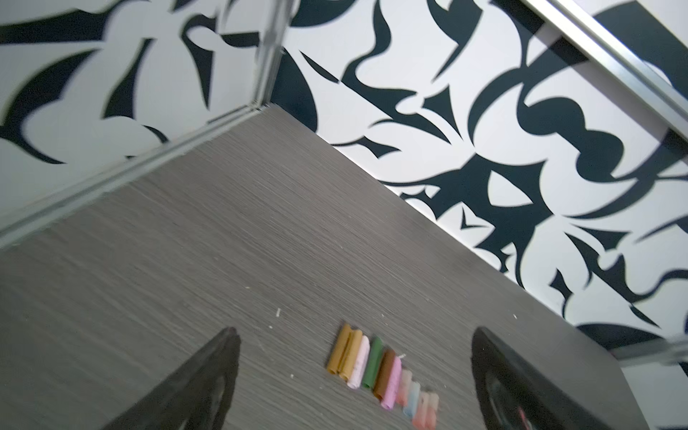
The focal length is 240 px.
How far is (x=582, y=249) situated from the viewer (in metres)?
0.579

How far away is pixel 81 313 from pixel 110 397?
0.078 metres

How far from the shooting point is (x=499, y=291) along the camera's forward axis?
22.72 inches

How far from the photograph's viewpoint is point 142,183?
1.044ft

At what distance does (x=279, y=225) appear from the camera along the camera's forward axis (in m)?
0.386

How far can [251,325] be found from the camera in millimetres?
284

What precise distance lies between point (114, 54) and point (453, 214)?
0.668 metres

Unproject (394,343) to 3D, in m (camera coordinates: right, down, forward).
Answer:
(0.063, 0.194, 0.362)

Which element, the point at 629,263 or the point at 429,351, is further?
the point at 629,263

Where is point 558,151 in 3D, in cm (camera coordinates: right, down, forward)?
(41.5, -10.2, 48.5)

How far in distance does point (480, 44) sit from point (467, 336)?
0.496 m

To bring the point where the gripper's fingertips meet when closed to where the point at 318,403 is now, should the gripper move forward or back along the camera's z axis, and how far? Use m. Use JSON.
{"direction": "forward", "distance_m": 0.177}

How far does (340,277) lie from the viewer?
1.260ft

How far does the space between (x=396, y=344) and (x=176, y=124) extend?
0.505 metres

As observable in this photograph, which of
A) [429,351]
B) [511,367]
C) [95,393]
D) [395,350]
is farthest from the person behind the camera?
[429,351]

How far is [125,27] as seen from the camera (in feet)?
0.908

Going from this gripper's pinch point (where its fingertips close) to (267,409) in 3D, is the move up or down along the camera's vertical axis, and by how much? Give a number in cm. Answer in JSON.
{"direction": "down", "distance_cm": 14.6}

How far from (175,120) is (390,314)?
1.572 feet

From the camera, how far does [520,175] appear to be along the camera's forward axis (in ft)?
1.741

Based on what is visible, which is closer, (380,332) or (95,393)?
(95,393)

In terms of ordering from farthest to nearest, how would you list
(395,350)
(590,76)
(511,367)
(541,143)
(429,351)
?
1. (541,143)
2. (590,76)
3. (429,351)
4. (395,350)
5. (511,367)

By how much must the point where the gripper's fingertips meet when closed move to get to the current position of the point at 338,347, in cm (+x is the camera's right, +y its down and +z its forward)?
(-1.7, 11.9, 21.3)

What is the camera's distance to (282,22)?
497mm

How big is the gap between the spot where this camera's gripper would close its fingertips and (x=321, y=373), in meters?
0.244

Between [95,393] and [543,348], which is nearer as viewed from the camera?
[95,393]

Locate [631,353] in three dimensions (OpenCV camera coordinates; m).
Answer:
(0.779, 0.390, 0.670)

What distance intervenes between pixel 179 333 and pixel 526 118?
634 millimetres
